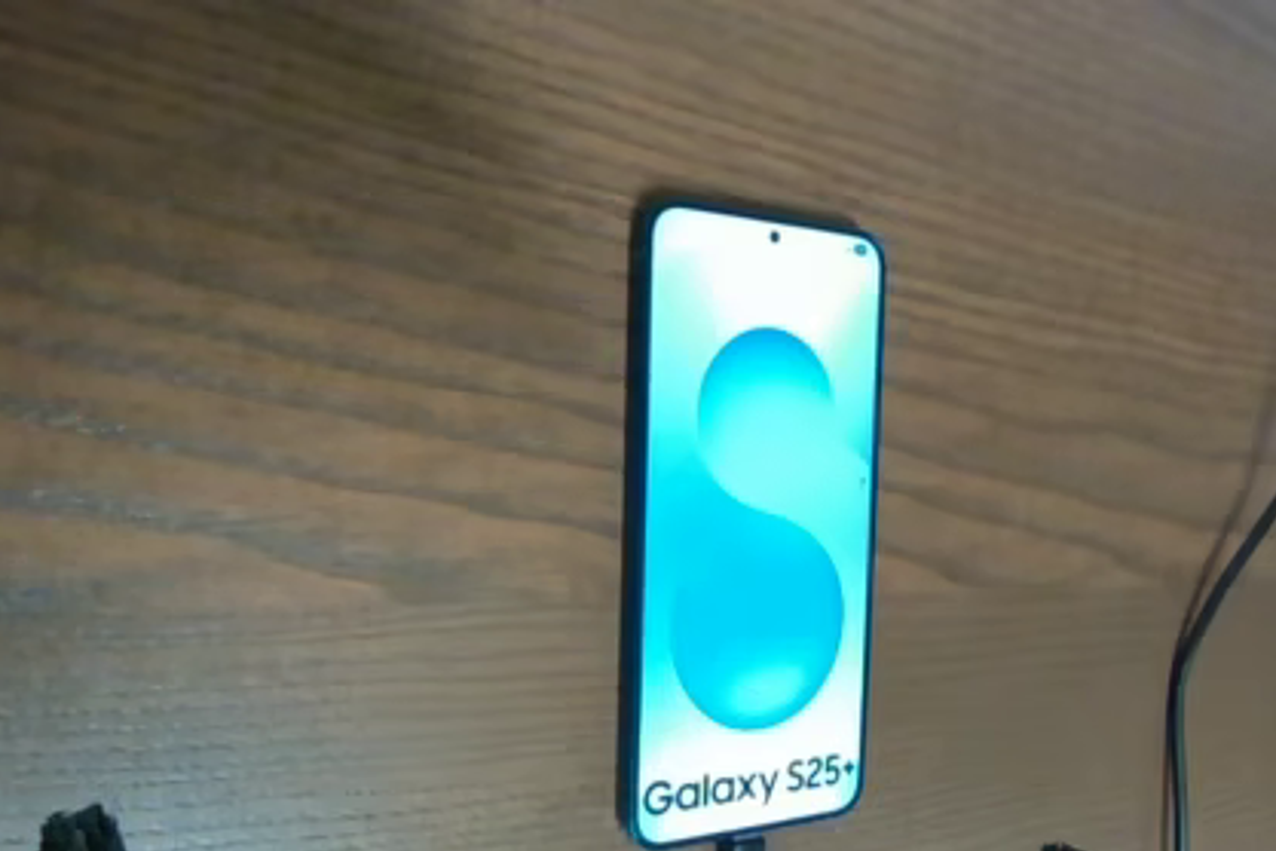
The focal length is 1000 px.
Longest visible extent of the phone? Reply in plain English.
=> close to 15.7 cm
If I'm looking through this camera, how far away is the phone? Reply in plain English.
=> Close to 24.7 cm.
